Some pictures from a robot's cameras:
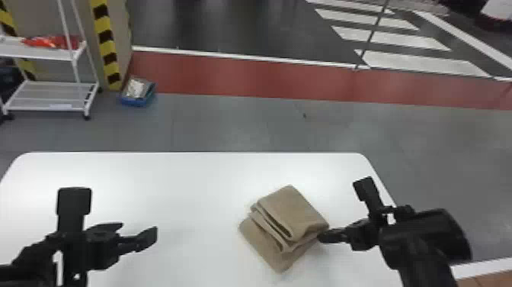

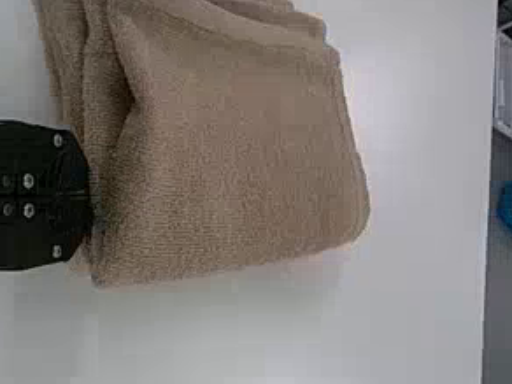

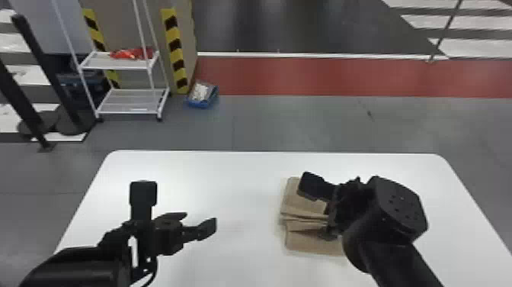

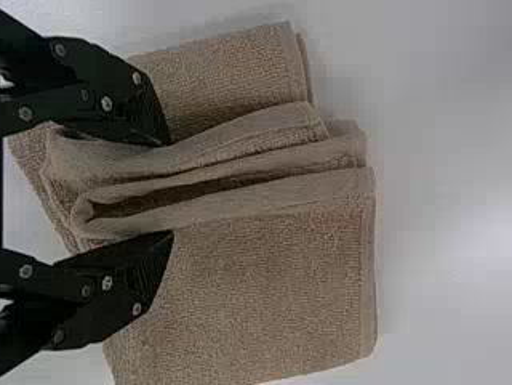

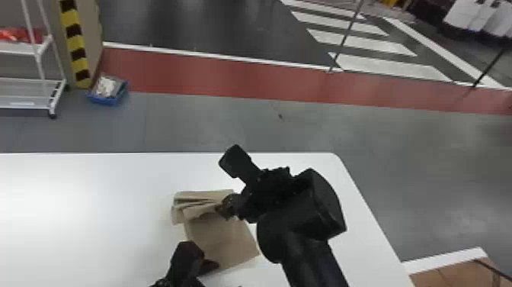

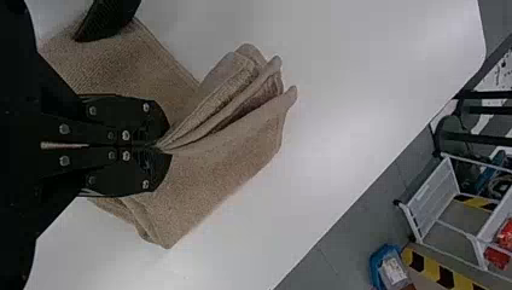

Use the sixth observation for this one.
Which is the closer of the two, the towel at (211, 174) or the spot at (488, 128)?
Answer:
The towel at (211, 174) and the spot at (488, 128) differ in depth, and the closer of them is the towel at (211, 174).
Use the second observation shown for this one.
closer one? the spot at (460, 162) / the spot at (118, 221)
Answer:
Of the spot at (460, 162) and the spot at (118, 221), nearest the camera position is the spot at (118, 221).
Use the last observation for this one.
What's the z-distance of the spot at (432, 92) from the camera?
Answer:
The range from the camera to the spot at (432, 92) is 50.6 centimetres.
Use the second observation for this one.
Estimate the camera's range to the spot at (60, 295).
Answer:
The camera's distance to the spot at (60, 295) comes out to 20.0 centimetres.
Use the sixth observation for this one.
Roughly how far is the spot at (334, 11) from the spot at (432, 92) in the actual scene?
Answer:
The vector from the spot at (334, 11) to the spot at (432, 92) has a length of 27.7 centimetres.
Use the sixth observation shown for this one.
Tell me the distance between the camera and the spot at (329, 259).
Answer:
The picture puts the spot at (329, 259) at a depth of 161.6 centimetres.
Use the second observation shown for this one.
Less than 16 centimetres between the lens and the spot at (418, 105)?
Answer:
No.
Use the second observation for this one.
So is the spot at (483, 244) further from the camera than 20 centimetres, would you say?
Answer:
Yes.
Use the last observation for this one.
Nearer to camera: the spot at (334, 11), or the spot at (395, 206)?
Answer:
The nearer to the camera, of the spot at (334, 11) and the spot at (395, 206), is the spot at (334, 11).
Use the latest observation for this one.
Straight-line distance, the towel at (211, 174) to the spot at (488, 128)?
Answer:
The segment joining the towel at (211, 174) and the spot at (488, 128) has a length of 279.0 centimetres.
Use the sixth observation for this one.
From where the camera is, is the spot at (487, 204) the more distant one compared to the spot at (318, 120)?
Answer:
Yes.
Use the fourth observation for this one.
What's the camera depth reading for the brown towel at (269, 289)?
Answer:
The estimated depth of the brown towel at (269, 289) from the camera is 22.8 centimetres.
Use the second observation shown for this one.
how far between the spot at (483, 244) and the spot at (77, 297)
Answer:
The distance of the spot at (483, 244) from the spot at (77, 297) is about 35.9 centimetres.
